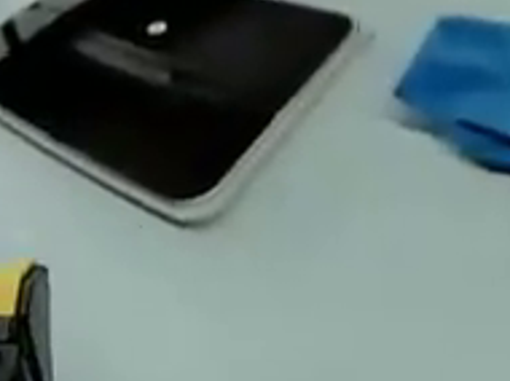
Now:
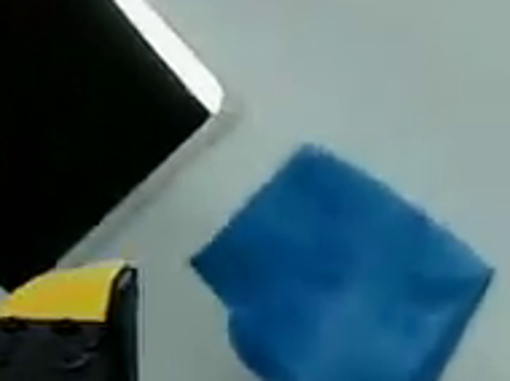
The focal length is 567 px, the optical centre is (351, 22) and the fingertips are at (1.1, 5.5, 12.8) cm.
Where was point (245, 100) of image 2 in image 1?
[371, 26]
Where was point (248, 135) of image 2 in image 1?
[384, 44]
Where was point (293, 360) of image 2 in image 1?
out of view
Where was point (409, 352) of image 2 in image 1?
out of view
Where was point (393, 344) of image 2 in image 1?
out of view
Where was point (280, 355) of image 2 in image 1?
[505, 127]
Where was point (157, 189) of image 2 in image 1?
[320, 90]
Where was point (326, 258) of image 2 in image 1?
[500, 63]
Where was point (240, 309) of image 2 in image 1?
[453, 118]
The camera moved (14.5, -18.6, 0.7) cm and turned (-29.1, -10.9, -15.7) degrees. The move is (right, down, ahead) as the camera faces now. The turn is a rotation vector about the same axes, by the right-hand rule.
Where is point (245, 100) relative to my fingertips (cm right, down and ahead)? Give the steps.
In image 1: (371, 26)
Lens distortion: small
Corrected for the turn = (371, 26) rotated by (29.1, 10.9, 15.7) degrees = (535, -266)
Parallax in y = -266 - 100 = -366 px
Pixels from centre = -266 - 22 = -288 px
Depth = (focal length × move down - pixels from centre × move ahead) / parallax = (567 × (-18.6) - (-288) × 0.7) / (-366) = (-10546.2 - (-201.6)) / (-366) = -10344.6 / (-366) = 28.3 cm
Right of the camera = (x - centre x) × depth / focal length = (245 - 351) × 28.3 / 567 = -5.3 cm
Down from the camera = (y - centre y) × depth / focal length = (100 - 22) × 28.3 / 567 = 3.9 cm
Offset = (right, down, depth) - fingertips = (-5.3, 3.9, 28.3) - (1.1, 5.5, 12.8) = (-6.4, -1.6, 15.5) cm
If I closed now, would that point be between the fingertips? no
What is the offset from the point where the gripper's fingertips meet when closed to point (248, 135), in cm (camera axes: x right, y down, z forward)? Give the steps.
In image 1: (384, 44)
Lens distortion: small
Corrected for the turn = (384, 44) rotated by (29.1, 10.9, 15.7) degrees = (542, -240)
Parallax in y = -240 - 135 = -375 px
Pixels from centre = -240 - 22 = -262 px
Depth = (focal length × move down - pixels from centre × move ahead) / parallax = (567 × (-18.6) - (-262) × 0.7) / (-375) = (-10546.2 - (-183.4)) / (-375) = -10362.8 / (-375) = 27.6 cm
Right of the camera ≈ -5.1 cm
Down from the camera ≈ 5.6 cm
Offset = (right, down, depth) - fingertips = (-5.1, 5.6, 27.6) - (1.1, 5.5, 12.8) = (-6.2, 0.1, 14.8) cm
If I closed now, would that point be between the fingertips? no
